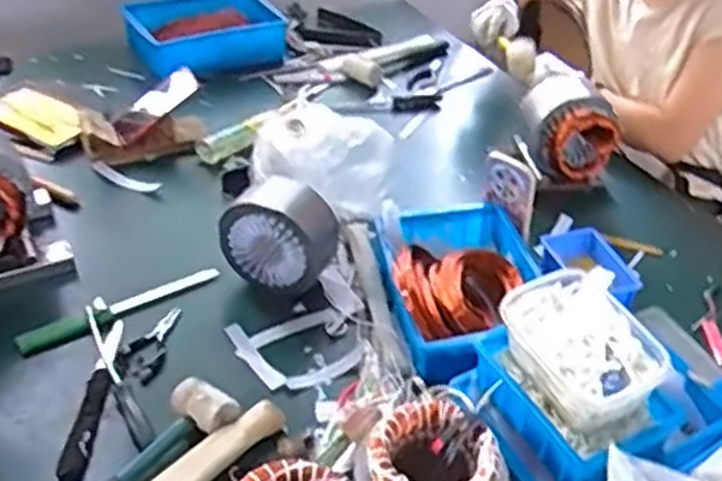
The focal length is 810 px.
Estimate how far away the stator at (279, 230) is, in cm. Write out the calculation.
Opposite edges: (234, 200), (316, 284)
Real size ≈ 16.5 cm
Size in pixels = √((316 − 234)² + (284 − 200)²) = 117 px
Distance = focal length × real size / size in pixels = 810 × 16.5 / 117 = 114.2 cm
